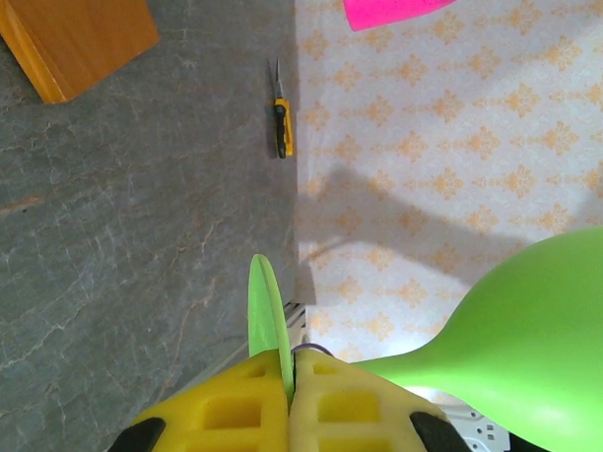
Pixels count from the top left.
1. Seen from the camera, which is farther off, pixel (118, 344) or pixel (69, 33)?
Pixel (118, 344).
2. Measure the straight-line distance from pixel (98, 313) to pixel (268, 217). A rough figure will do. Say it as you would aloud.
Thirty-six centimetres.
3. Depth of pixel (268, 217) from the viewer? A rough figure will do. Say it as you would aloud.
Sixty-two centimetres.
